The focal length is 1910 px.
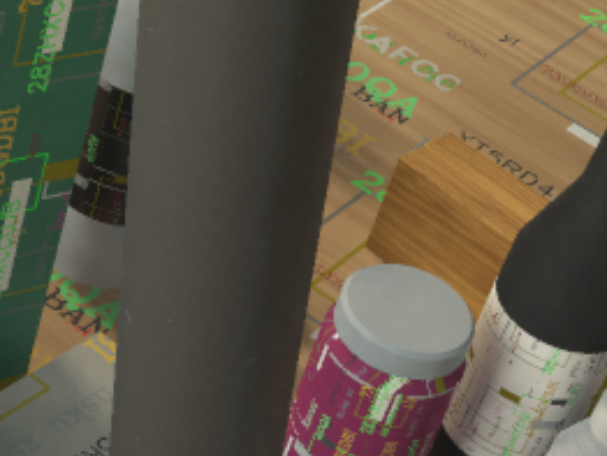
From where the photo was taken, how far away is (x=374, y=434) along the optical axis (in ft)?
2.575

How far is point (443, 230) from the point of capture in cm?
96.4

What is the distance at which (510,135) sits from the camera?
1122mm

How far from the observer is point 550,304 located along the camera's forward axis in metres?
0.784

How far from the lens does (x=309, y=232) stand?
1.416 feet

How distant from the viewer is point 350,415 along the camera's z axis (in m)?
0.783

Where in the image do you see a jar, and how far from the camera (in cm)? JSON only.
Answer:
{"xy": [376, 392], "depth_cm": 77.1}

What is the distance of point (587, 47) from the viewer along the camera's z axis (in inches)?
48.16

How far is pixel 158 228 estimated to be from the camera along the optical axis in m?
0.424
